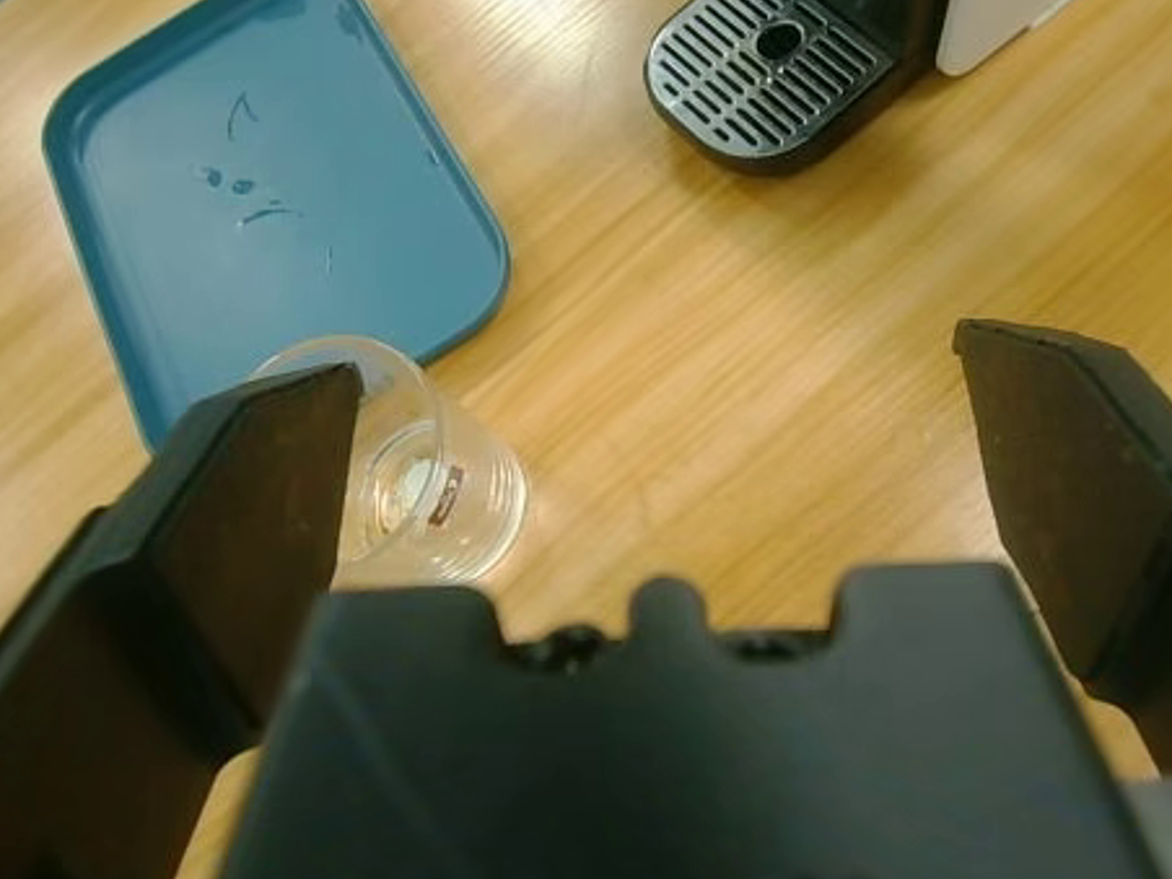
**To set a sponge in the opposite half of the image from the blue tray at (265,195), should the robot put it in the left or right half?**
Right

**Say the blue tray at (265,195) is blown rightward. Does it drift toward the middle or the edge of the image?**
The middle

